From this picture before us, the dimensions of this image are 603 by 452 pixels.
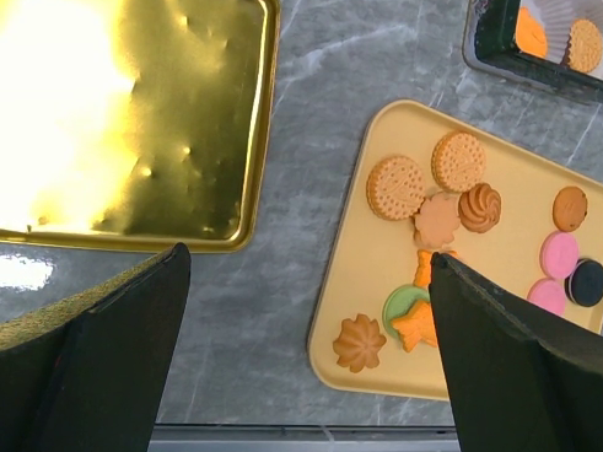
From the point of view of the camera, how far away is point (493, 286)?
111 mm

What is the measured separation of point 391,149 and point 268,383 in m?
0.194

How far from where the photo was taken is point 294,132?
0.334 m

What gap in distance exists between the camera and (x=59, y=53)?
275 mm

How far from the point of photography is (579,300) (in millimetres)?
443

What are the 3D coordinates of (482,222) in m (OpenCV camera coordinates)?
(0.148, -0.003, 0.387)

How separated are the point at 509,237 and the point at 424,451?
0.198m

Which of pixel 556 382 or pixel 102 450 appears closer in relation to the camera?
pixel 556 382

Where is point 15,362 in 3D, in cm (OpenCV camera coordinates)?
(-4.0, 1.9, 7.1)

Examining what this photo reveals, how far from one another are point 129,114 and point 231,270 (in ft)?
0.390

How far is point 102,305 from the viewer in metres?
0.100

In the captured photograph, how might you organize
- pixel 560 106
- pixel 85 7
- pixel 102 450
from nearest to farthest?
pixel 102 450 < pixel 85 7 < pixel 560 106

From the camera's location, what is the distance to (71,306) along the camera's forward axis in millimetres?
100

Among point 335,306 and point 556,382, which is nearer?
point 556,382

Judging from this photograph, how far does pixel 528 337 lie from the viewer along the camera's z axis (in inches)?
3.19

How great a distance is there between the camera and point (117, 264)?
303 mm

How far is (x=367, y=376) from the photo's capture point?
1.237ft

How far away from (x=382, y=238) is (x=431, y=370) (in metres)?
0.125

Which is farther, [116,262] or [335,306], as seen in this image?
[335,306]

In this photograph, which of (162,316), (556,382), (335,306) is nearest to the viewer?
(556,382)

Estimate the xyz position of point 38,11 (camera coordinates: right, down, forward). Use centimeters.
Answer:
(-14.7, -12.0, 26.9)

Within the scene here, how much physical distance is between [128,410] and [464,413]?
0.076m

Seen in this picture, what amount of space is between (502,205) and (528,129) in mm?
74
